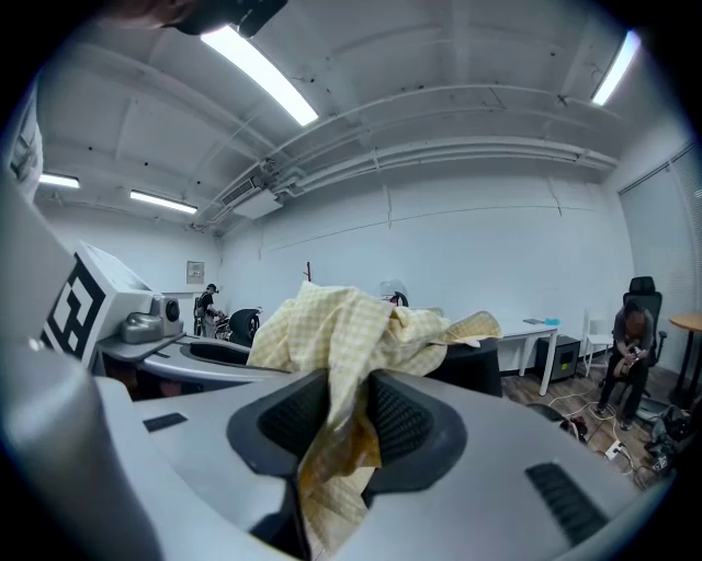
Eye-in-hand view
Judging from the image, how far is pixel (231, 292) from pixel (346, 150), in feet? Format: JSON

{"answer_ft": 12.4}

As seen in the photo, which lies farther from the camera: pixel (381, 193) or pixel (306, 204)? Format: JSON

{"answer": "pixel (306, 204)"}

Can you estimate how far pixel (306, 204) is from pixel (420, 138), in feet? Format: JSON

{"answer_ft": 6.9}

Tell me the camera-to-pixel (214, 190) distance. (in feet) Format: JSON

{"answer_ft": 7.9}

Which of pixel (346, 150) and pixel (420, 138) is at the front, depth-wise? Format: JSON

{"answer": "pixel (420, 138)"}

